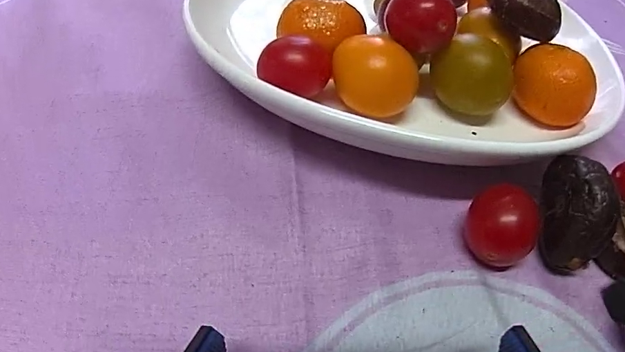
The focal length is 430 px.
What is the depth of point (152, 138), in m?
0.172
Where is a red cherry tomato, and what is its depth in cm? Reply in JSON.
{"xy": [292, 63], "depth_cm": 16.1}
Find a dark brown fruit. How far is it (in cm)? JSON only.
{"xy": [523, 7], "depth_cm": 17.2}
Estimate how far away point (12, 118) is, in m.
0.166
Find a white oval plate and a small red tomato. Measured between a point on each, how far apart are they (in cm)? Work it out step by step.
White oval plate: at (235, 1), depth: about 22.3 cm
Small red tomato: at (503, 216), depth: about 14.5 cm
Offset across the image: about 18.2 cm
Depth offset = 22.3 - 14.5 = 7.8 cm
Total distance = sqrt(offset across the image^2 + depth offset^2) = sqrt(18.2^2 + 7.8^2) = 19.8 cm
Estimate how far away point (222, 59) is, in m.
0.152
